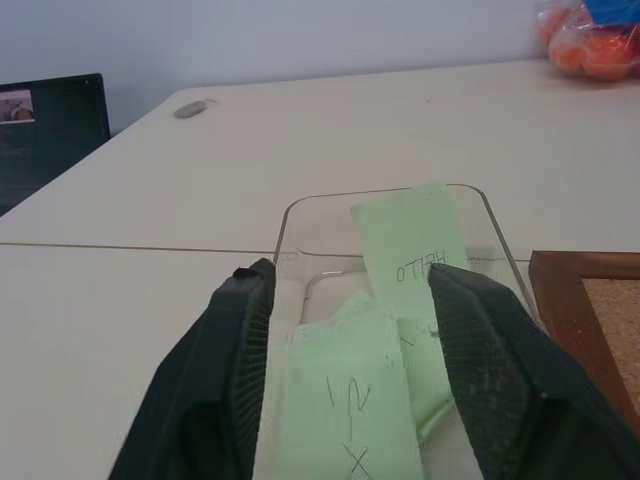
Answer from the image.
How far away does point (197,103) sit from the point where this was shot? 59.2 cm
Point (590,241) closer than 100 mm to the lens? No
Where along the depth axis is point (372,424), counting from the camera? 15.6 cm
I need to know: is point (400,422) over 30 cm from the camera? No
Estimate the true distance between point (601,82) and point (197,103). 52.3 cm
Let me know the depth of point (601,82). 43.2 cm
